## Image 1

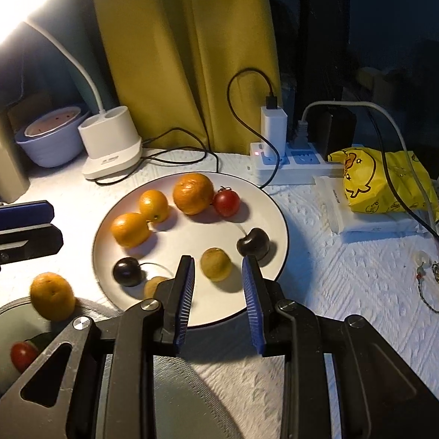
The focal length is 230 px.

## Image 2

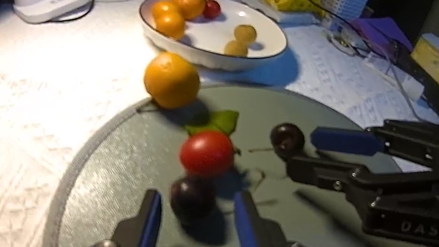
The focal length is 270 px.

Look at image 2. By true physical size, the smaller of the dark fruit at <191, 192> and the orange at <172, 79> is the dark fruit.
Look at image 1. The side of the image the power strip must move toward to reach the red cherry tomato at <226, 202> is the left.
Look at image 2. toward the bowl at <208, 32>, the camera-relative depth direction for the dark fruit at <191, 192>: farther
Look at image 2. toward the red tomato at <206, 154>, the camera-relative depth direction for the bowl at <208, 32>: closer
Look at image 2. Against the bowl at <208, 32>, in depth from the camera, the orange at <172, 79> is closer.
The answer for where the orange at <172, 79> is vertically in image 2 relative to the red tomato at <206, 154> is up.
